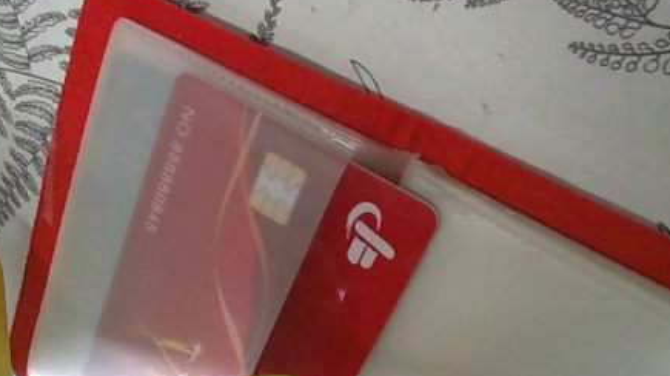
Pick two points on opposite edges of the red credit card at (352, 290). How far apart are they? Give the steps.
Physical span ≈ 1.7 cm
Endpoints: (301, 266), (392, 309)
Span in the image = √((392 - 301)² + (309 - 266)²) = 101 px
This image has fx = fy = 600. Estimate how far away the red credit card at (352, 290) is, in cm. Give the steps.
Distance from the camera = focal length · physical span / span in the image = 600 · 1.7 / 101 = 10.1 cm
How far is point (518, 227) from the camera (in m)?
0.09
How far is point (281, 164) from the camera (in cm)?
10.7
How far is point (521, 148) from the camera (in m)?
0.09
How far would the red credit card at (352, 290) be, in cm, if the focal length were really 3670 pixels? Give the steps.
Distance from the camera = focal length · physical span / span in the image = 3670 · 1.7 / 101 = 61.8 cm
